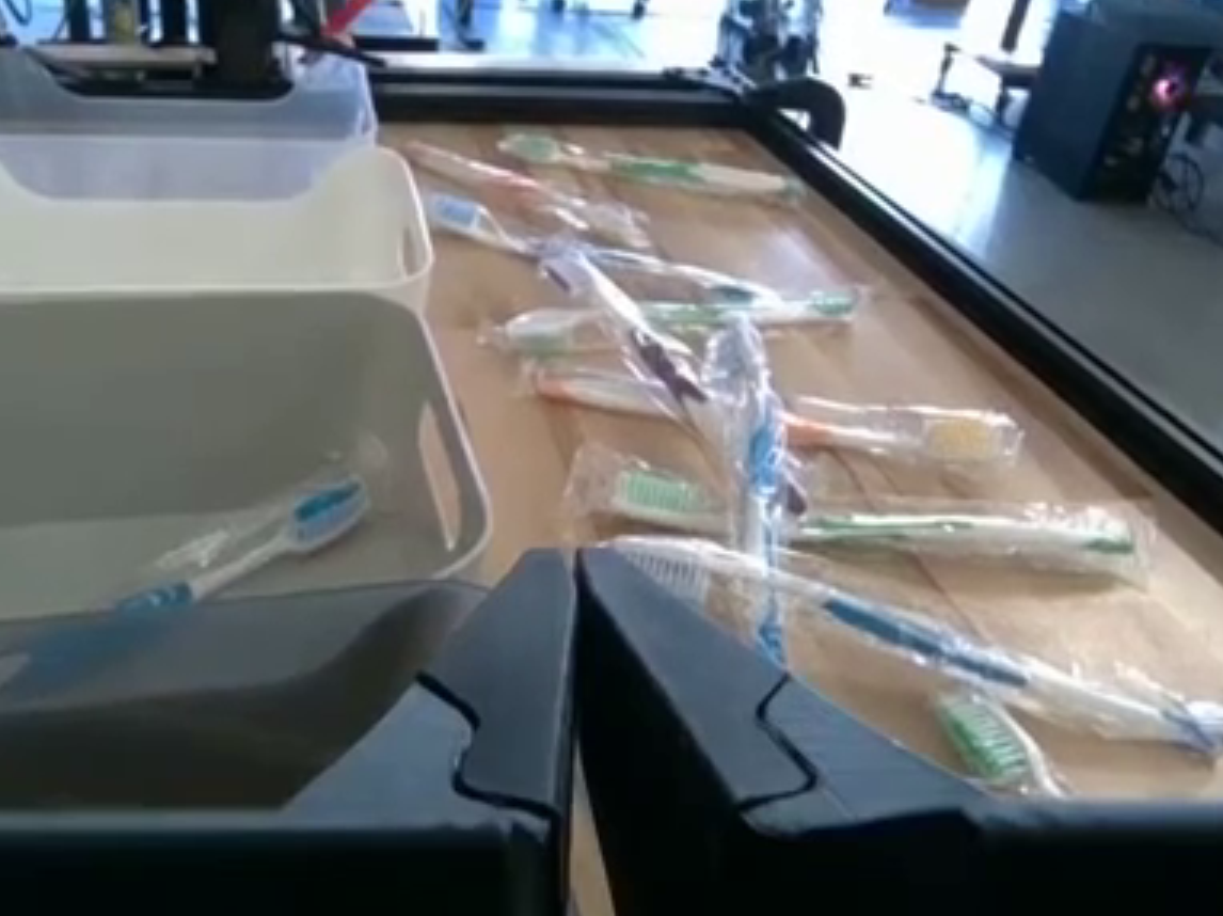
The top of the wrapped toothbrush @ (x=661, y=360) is 2cm above the work surface.
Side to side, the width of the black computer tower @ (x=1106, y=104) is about 42cm.
